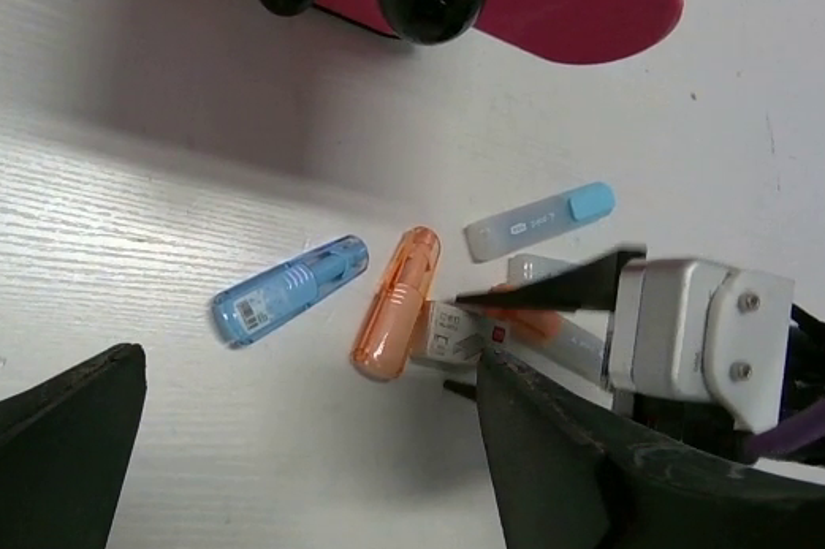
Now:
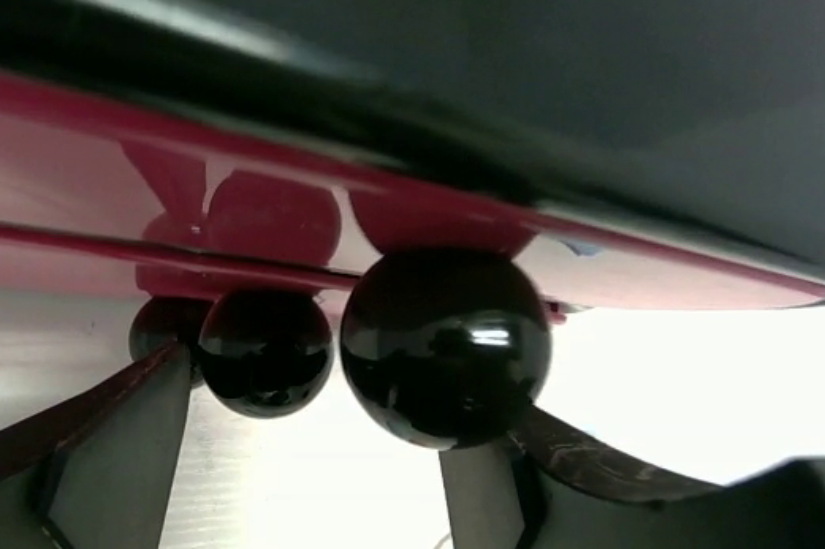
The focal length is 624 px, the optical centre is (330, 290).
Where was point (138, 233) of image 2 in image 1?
out of view
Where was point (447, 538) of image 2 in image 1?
[475, 222]
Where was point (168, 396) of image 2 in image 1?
on the gripper
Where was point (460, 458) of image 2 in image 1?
on the gripper
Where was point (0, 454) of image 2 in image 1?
on the gripper
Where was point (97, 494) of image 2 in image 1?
on the gripper
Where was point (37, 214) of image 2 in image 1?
out of view
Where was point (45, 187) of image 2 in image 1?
out of view
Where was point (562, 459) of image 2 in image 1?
on the gripper
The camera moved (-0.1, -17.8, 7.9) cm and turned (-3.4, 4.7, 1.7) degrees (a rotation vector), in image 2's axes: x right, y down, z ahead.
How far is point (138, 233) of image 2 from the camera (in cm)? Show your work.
In image 1: out of view, so can't triangulate
Estimated depth: about 10.2 cm
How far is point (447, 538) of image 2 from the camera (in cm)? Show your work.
In image 1: (475, 222)
Lens distortion: small
Without the rotation = (475, 222) rotated by (3.4, -4.7, -1.7) degrees = (420, 182)
Shift in y = 182 - 538 = -356 px
Pixels from centre = 182 - 290 = -108 px
Depth = (focal length * move down - pixels from centre * move ahead) / shift = (624 * (-17.8) - (-108) * 7.9) / (-356) = (-11107.2 - (-853.2)) / (-356) = -10254 / (-356) = 28.8 cm
